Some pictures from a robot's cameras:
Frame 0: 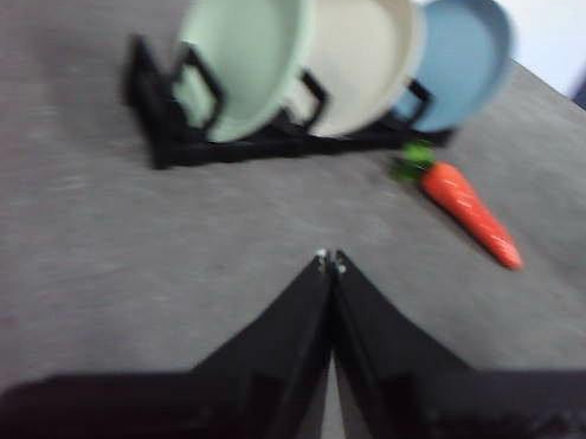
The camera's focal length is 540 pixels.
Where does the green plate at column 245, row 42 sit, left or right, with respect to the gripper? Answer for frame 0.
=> left
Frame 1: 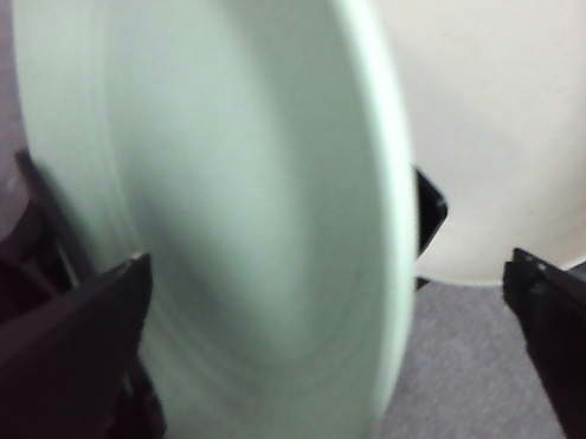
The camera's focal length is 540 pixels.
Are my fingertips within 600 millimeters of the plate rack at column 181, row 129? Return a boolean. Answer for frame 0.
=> True
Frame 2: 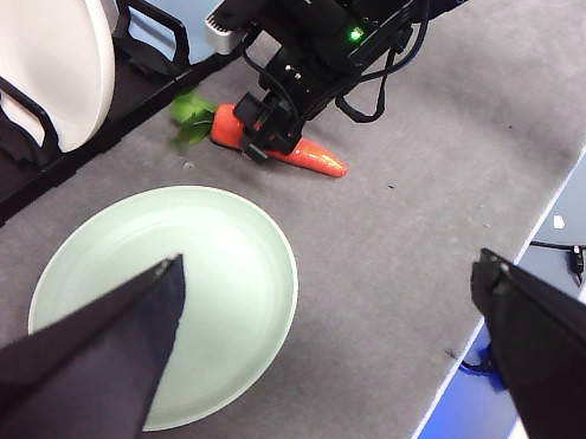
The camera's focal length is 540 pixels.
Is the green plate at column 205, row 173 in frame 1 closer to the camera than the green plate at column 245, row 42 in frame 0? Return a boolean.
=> True
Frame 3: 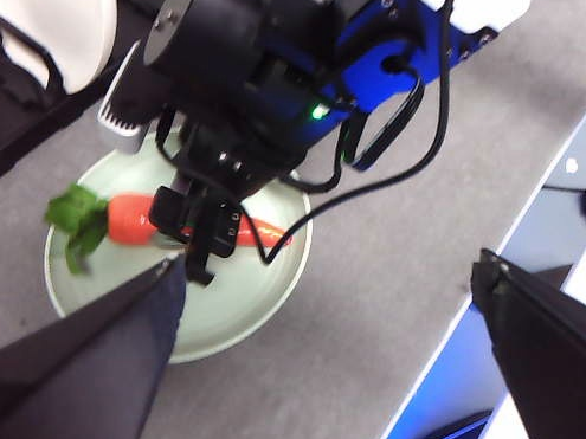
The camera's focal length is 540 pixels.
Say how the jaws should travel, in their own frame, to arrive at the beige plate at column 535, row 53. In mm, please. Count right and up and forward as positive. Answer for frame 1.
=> [+81, +36, +101]
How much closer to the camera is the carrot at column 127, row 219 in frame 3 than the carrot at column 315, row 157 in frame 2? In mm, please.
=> 98
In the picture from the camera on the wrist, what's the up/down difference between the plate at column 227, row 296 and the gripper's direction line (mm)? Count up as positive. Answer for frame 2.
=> -185
